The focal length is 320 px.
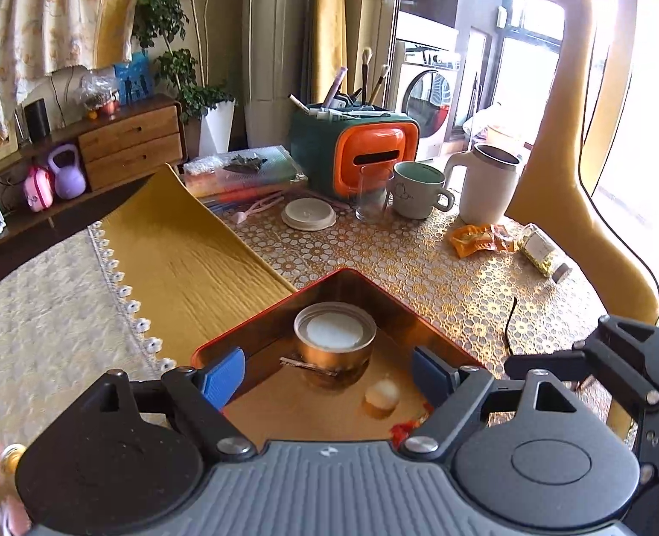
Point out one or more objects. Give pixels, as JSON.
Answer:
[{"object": "lace tablecloth", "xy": [417, 264]}, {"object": "windows", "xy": [523, 71]}]

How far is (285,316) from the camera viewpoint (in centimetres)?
29.6

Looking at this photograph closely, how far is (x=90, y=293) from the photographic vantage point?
34.3 cm

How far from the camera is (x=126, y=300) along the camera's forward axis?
34.1cm

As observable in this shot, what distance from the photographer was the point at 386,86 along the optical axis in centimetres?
152.4

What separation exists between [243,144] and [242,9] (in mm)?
816

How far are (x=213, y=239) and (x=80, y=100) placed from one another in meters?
1.409

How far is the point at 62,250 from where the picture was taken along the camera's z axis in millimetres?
402

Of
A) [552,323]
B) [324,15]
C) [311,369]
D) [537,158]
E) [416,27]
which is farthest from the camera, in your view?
[416,27]

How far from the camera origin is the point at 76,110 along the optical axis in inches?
44.60

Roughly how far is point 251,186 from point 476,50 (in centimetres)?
243.8

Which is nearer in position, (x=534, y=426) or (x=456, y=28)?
(x=534, y=426)

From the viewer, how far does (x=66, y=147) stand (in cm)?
102.5

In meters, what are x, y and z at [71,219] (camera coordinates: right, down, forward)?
(-1.290, -0.251, 1.204)

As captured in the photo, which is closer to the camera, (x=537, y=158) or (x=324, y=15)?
(x=537, y=158)

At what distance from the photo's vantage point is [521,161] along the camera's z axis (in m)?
0.446

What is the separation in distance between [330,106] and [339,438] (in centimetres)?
48.7

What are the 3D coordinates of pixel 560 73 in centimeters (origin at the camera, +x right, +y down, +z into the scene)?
(65.5, -55.7, 60.0)
